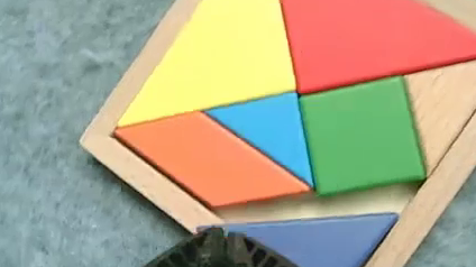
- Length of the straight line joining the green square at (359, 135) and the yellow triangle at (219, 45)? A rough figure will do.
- approx. 2 inches
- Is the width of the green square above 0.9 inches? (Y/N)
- Y
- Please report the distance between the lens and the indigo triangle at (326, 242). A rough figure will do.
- approx. 7 inches
